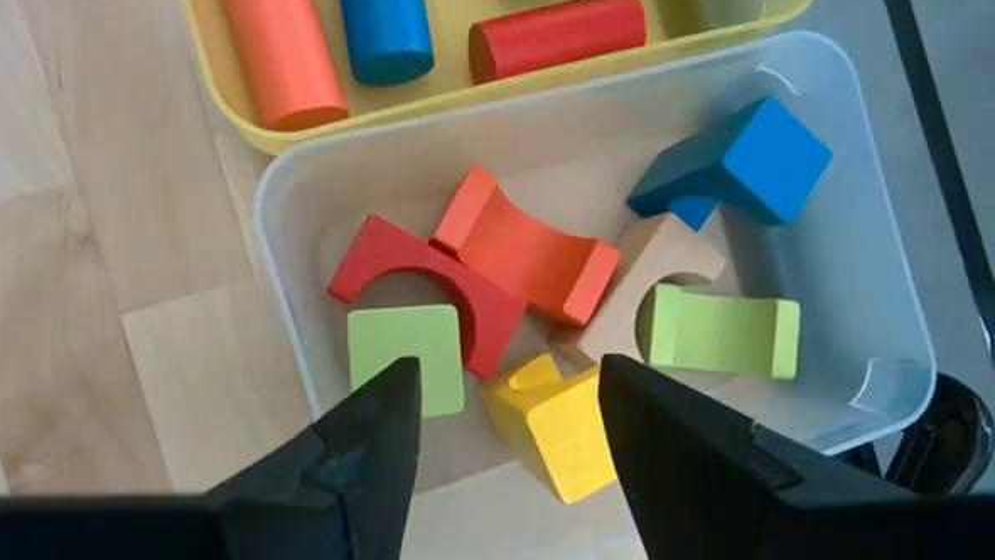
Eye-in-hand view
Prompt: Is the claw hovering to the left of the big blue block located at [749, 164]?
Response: Yes

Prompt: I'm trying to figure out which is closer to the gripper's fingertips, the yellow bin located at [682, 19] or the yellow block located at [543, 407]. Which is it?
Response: yellow block

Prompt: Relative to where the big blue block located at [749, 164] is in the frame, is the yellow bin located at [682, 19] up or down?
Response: up

